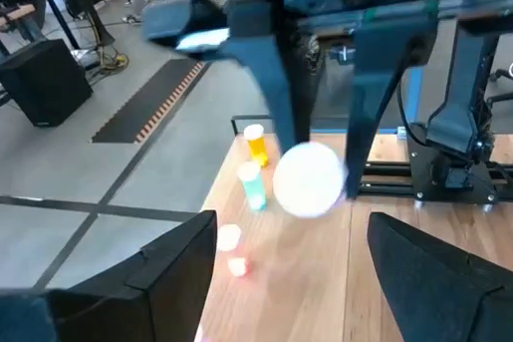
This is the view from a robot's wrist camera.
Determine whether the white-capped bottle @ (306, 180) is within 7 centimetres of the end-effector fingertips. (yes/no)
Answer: Yes.
